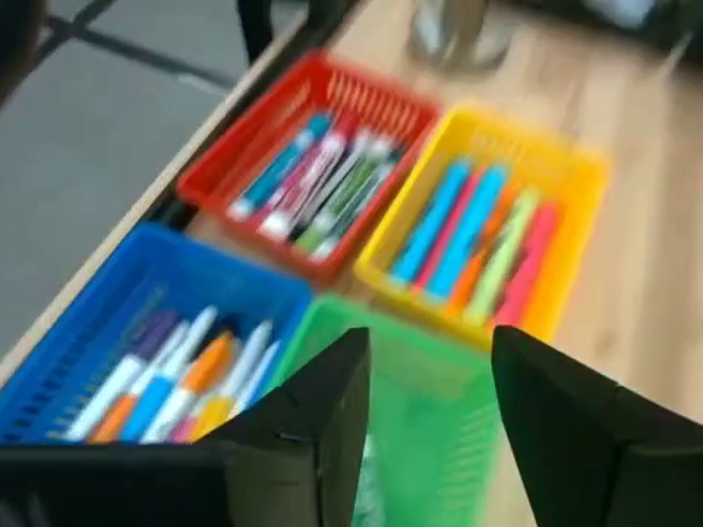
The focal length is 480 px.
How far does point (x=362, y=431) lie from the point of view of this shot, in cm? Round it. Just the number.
9

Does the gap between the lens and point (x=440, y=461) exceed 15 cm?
Yes.

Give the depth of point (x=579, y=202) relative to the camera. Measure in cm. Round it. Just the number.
31

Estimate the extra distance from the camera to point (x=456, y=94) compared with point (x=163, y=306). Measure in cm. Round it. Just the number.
11

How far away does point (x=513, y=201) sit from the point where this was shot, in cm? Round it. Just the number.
34

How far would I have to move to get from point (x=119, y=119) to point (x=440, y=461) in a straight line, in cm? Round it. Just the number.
167

